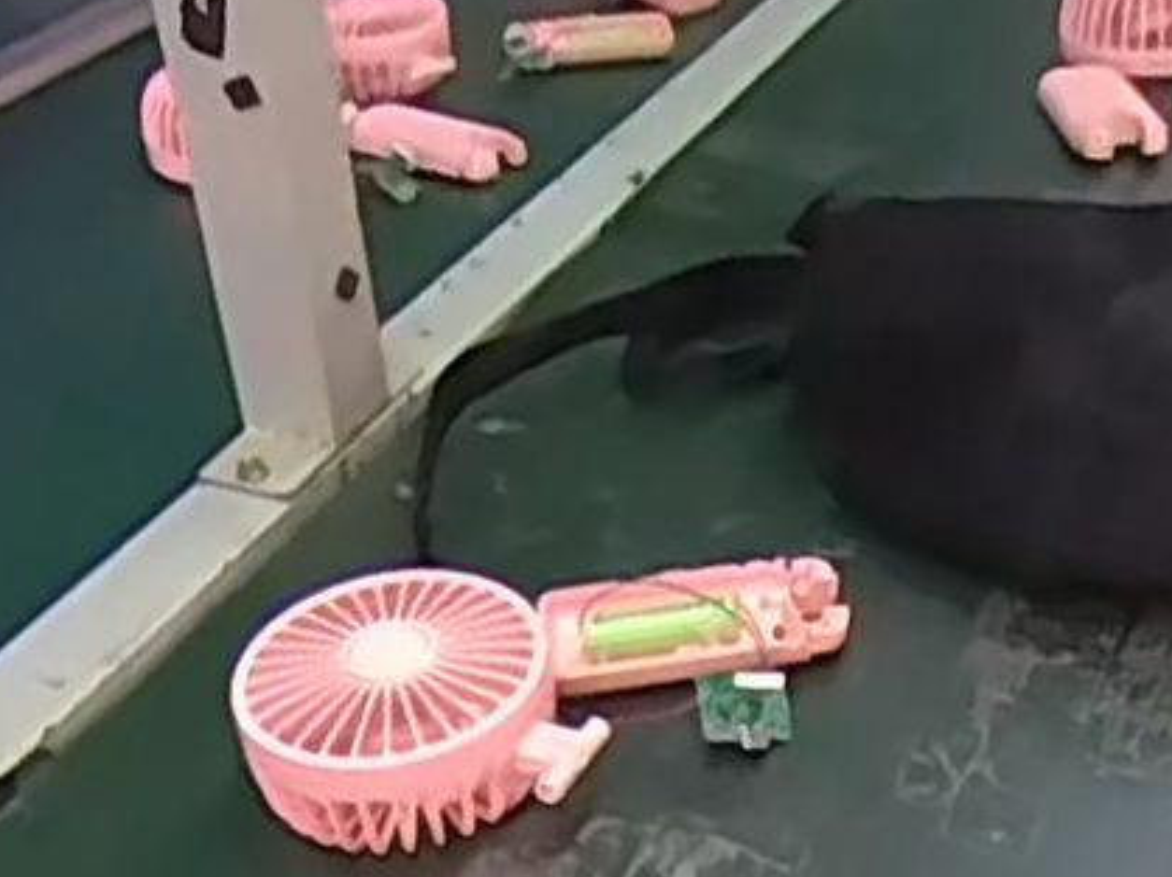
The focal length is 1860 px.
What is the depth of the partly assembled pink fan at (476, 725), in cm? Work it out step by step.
Edge pixels: (243, 756), (842, 584)
Actual span: about 18.4 cm
Span in pixels = sqrt((842 - 243)^2 + (756 - 584)^2) = 623 px
Depth = focal length * actual span / span in pixels = 1860 * 18.4 / 623 = 54.9 cm
